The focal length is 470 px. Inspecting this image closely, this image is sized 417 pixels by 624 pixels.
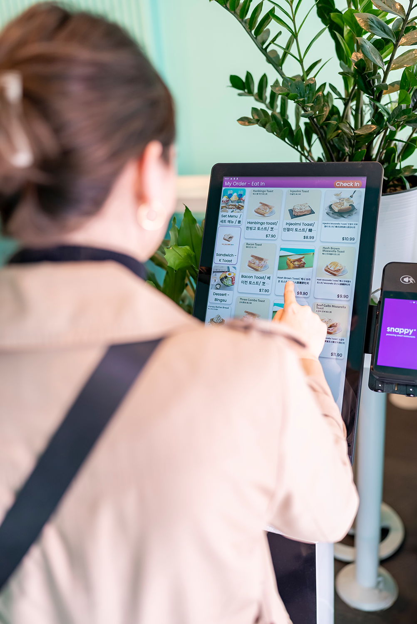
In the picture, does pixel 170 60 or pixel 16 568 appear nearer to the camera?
pixel 16 568

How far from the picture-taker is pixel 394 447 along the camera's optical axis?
2.11 meters

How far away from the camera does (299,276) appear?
924 mm

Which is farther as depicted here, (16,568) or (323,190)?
(323,190)

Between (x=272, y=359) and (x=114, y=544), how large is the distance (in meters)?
0.22

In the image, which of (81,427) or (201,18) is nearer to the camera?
(81,427)

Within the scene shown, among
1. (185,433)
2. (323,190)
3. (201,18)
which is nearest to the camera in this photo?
(185,433)

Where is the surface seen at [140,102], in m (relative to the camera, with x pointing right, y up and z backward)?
(-0.07, 0.20, -0.46)

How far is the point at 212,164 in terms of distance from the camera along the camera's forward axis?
229 cm

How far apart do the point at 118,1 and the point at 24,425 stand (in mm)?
2298

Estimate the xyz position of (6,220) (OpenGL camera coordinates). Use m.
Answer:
(-0.20, 0.09, -0.47)

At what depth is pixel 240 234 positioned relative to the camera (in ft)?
3.20

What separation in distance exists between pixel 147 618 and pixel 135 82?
1.71 feet

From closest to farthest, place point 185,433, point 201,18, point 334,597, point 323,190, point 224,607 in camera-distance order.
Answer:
point 185,433
point 224,607
point 323,190
point 334,597
point 201,18

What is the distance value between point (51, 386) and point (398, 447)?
6.65 ft

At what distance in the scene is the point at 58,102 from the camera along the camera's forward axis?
0.41 m

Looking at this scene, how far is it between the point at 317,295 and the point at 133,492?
1.93ft

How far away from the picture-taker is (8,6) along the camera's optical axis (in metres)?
2.36

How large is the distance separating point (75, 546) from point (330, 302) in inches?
24.3

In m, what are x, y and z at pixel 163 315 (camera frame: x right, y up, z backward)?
(-0.04, 0.00, -0.46)

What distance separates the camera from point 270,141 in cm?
208

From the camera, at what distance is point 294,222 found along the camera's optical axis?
94 cm

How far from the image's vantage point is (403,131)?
176cm
